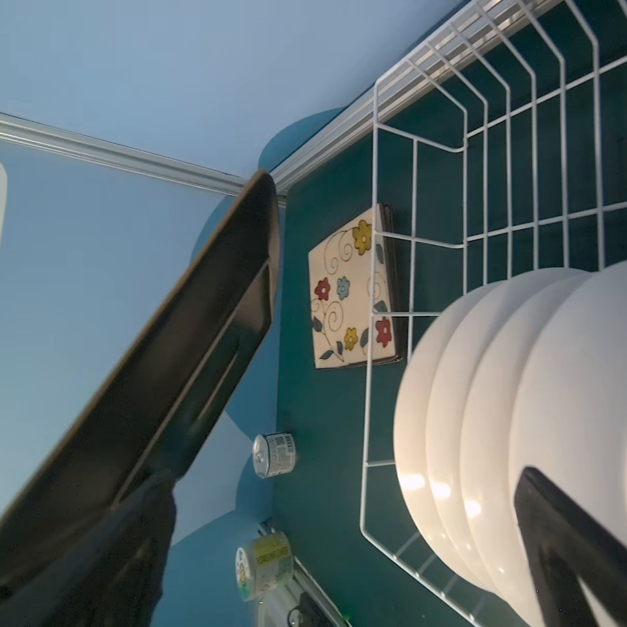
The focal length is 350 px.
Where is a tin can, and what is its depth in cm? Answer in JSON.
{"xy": [273, 447], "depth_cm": 68.7}
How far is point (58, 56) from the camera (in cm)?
45.8
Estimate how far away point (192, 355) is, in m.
0.175
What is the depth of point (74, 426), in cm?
14.3
